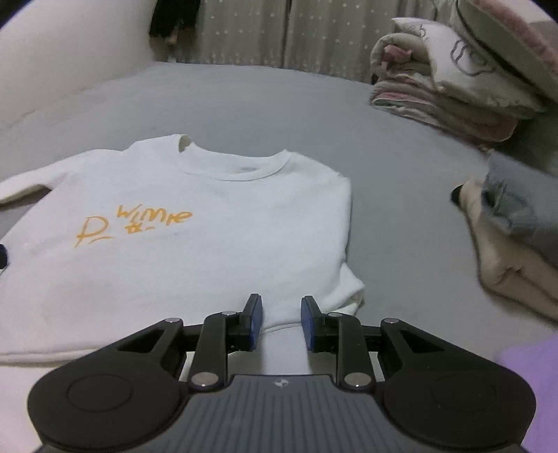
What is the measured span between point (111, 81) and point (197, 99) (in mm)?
954

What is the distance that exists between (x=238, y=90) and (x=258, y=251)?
627mm

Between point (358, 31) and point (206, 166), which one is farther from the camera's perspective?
point (358, 31)

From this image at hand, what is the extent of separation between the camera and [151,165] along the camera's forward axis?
0.281m

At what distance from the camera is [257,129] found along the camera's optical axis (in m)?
0.405

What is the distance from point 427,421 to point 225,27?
2.658 m

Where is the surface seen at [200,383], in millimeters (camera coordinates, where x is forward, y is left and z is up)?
(55, 20, -34)

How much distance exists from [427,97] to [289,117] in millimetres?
462

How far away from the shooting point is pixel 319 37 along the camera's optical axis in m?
1.640

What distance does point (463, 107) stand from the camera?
53.0 cm

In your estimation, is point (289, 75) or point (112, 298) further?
point (289, 75)

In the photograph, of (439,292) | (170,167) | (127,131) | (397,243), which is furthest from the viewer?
(127,131)

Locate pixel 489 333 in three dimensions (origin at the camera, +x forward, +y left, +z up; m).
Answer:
(0.162, -0.179, -0.077)

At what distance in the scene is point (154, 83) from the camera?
2.465ft

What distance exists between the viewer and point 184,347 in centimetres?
8.6

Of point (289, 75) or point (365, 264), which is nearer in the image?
point (365, 264)

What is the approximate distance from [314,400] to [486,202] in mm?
275

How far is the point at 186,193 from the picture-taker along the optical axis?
0.833ft

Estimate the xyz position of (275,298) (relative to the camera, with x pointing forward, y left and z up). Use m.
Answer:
(0.171, 0.004, -0.036)

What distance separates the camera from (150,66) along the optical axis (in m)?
1.248

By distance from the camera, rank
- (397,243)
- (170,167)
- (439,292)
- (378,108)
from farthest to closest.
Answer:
(378,108), (170,167), (397,243), (439,292)

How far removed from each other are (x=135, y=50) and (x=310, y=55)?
158.8cm

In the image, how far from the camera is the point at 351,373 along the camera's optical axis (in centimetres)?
6.0
